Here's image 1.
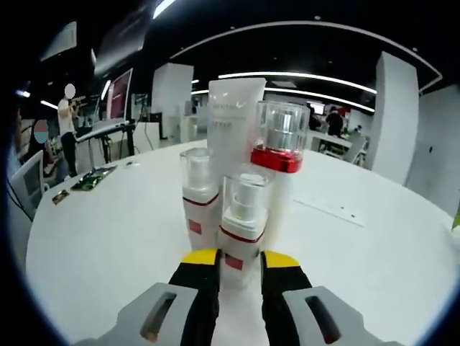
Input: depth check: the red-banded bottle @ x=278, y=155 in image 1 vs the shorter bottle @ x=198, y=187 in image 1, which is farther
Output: shorter bottle
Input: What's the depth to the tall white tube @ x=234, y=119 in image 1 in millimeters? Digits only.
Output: 121
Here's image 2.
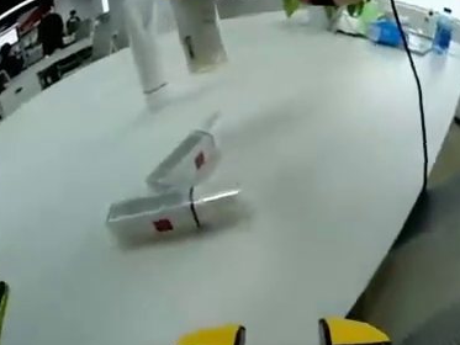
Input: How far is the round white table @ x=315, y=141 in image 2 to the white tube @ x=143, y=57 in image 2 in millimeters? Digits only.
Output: 282
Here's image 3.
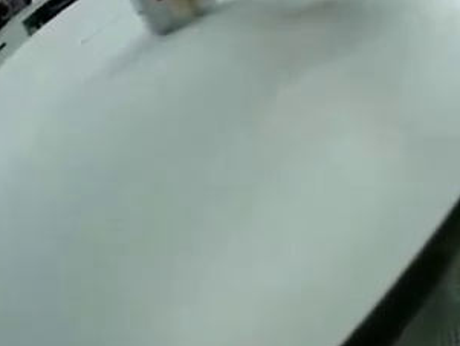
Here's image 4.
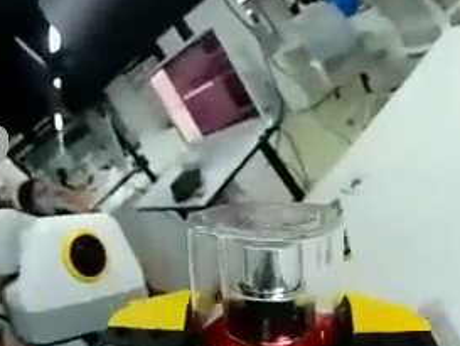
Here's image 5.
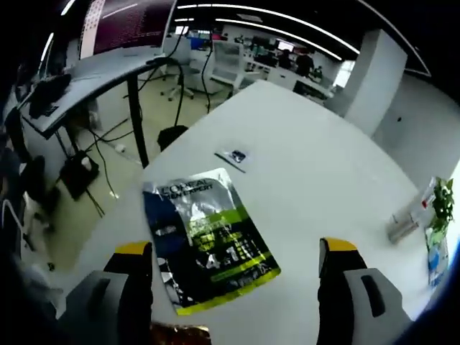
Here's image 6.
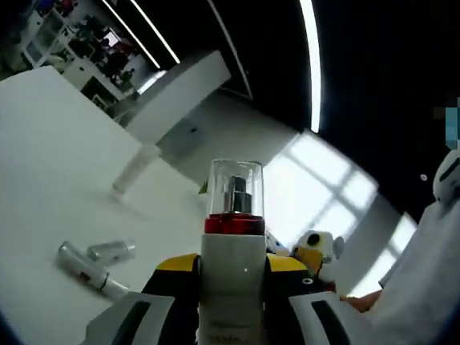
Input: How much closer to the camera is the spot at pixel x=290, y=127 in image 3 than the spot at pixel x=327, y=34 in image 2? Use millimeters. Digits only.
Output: 577
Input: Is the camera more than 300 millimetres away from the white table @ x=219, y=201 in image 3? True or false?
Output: false
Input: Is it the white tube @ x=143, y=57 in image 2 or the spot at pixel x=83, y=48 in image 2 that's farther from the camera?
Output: spot at pixel x=83, y=48 in image 2
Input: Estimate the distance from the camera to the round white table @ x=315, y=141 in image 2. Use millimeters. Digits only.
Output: 297
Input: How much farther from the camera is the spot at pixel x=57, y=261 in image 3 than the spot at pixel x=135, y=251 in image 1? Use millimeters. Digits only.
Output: 62
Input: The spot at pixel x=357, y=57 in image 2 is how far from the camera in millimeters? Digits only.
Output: 560
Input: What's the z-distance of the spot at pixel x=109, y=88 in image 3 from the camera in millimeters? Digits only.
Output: 332
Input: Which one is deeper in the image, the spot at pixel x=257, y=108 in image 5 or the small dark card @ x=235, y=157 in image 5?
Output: spot at pixel x=257, y=108 in image 5
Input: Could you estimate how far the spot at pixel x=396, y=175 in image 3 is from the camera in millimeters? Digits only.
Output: 162
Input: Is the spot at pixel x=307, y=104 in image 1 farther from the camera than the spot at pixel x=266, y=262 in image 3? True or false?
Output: true
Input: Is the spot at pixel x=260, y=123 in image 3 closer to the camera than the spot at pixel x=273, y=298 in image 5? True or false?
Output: false
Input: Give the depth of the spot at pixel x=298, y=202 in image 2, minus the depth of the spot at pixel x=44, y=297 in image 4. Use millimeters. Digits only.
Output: 80
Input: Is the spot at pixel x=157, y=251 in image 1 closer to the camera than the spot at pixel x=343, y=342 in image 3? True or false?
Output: false
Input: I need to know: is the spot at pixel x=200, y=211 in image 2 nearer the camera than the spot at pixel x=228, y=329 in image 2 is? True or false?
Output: false
